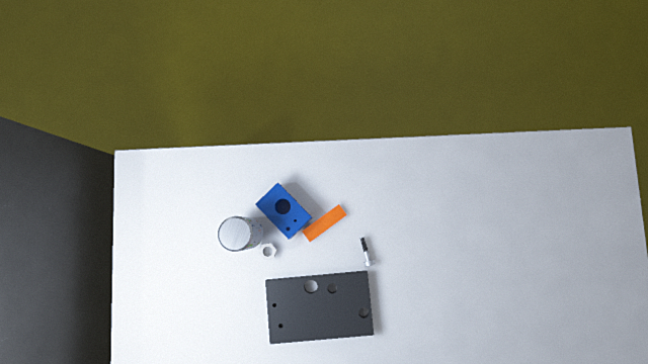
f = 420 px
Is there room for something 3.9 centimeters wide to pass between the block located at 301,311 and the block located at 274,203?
Yes.
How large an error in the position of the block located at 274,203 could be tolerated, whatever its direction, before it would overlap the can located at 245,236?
2.3 centimeters.
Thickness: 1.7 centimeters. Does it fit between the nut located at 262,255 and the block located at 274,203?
Yes.
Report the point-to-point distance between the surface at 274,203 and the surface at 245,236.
10.9 centimeters.
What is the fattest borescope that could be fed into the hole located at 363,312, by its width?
2.1 centimeters.
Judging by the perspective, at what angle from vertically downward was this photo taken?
7 degrees.
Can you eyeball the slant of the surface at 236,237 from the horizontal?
0 degrees.
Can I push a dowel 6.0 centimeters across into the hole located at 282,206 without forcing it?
No.
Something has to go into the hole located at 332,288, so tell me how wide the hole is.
2.1 centimeters.
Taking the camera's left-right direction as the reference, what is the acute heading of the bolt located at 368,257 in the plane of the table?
75 degrees.
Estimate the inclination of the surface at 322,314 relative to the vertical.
90 degrees.
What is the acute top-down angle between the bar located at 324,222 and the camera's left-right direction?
36 degrees.
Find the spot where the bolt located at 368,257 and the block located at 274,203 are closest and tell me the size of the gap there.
10.7 centimeters.
